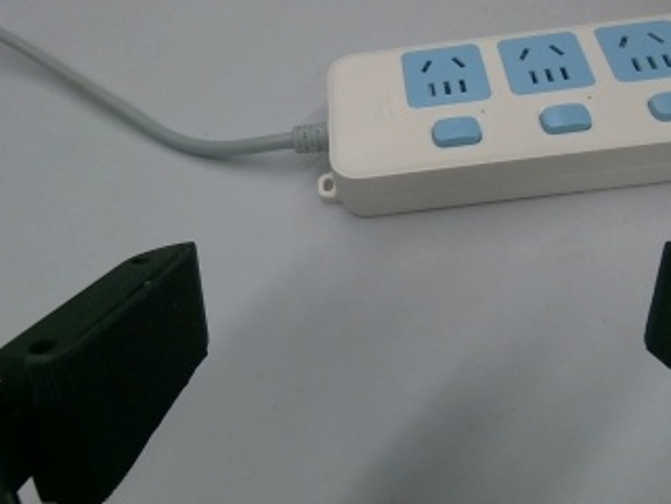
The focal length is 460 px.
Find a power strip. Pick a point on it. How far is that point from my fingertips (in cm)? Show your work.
Where the fingertips would meet: at (432, 260), depth ≈ 11.2 cm
Power strip: at (615, 103), depth ≈ 17.6 cm
Forward = object depth − fingertip depth = 17.6 − 11.2 = 6.4 cm
Right of the fingertips ≈ 7.7 cm
Down from the fingertips ≈ -5.9 cm
Straight-line distance = √(forward² + right² + down²) = √(6.4² + 7.7² + (-5.9)²) = 11.6 cm
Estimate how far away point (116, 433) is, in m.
0.066
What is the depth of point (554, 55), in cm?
19.0
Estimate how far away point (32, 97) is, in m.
0.251
